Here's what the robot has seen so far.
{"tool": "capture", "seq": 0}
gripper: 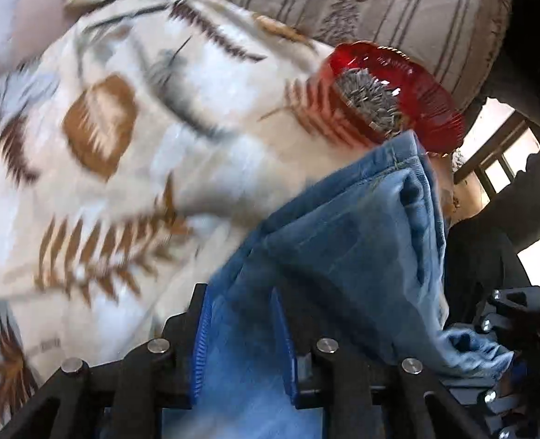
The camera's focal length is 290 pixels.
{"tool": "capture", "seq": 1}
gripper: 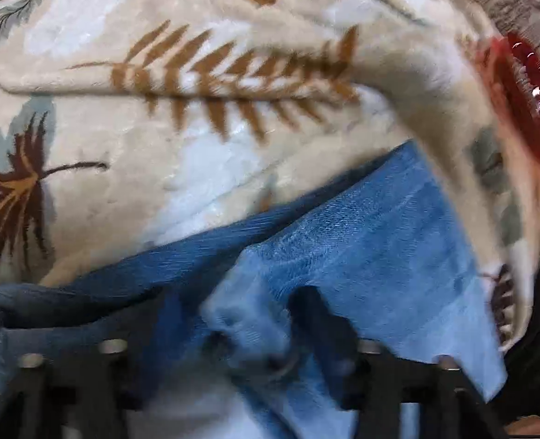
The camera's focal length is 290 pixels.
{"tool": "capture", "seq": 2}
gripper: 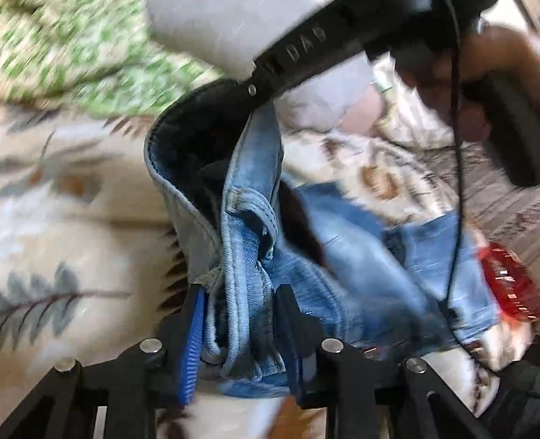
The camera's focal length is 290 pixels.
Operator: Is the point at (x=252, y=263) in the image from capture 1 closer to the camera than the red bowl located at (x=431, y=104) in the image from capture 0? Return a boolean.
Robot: True
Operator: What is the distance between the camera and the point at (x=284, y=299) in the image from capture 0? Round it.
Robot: Approx. 0.11 m.
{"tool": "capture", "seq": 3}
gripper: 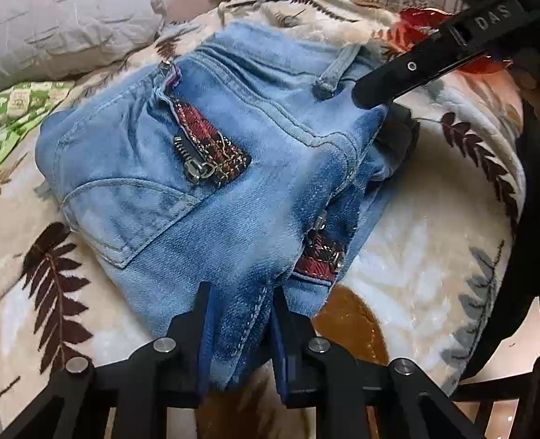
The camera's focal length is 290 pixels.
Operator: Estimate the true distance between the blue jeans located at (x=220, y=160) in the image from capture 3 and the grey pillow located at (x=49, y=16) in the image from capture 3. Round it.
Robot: Approx. 0.49 m.
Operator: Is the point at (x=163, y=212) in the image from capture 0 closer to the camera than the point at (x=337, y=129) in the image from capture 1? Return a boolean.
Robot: False
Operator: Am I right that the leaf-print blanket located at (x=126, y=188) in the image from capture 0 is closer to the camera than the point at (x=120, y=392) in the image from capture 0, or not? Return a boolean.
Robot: False
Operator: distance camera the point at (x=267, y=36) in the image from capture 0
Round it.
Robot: Approx. 0.35 m.
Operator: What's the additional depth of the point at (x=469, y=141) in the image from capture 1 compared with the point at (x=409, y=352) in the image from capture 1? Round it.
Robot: Approx. 0.04 m.
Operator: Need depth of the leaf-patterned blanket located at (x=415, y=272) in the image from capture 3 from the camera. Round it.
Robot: Approx. 0.15 m.
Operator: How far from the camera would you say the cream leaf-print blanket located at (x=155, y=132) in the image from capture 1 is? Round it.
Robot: Approx. 0.14 m.
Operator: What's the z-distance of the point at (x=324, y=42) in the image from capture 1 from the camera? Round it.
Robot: Approx. 0.15 m.
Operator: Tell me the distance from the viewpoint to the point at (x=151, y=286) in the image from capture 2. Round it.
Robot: Approx. 0.19 m.
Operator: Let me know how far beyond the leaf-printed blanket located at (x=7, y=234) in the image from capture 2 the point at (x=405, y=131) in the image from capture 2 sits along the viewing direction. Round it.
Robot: Approx. 0.63 m.
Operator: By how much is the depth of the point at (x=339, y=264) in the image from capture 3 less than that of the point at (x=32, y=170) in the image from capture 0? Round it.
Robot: 0.08 m.
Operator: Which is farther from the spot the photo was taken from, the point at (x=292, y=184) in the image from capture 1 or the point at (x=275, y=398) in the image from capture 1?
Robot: The point at (x=292, y=184) in the image from capture 1.
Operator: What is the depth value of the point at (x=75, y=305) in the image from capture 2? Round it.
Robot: Approx. 0.15 m.
